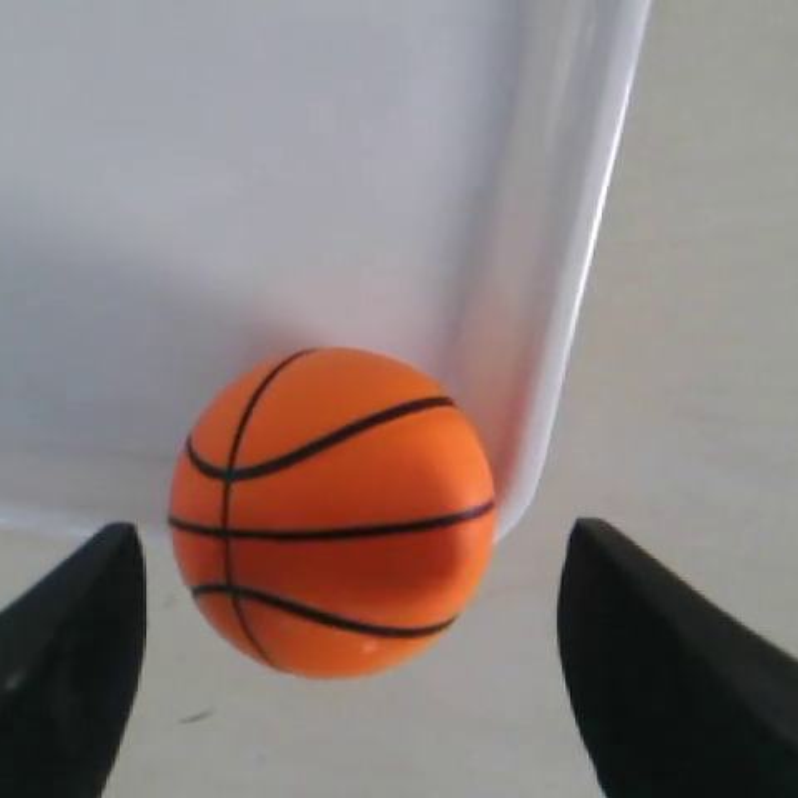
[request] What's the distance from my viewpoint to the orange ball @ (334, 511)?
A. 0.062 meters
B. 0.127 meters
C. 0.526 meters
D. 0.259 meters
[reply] B. 0.127 meters
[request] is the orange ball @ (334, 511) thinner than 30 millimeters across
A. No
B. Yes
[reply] A. No
